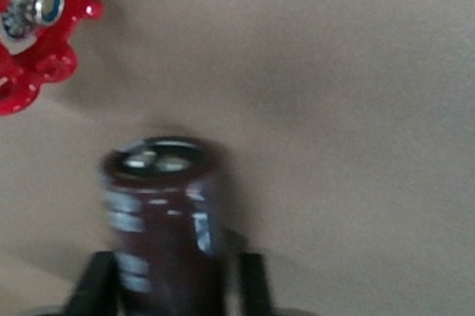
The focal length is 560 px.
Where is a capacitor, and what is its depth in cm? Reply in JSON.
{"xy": [160, 182], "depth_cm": 12.9}
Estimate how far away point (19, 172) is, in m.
0.157
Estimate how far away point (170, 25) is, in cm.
14.1
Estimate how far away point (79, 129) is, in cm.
15.2
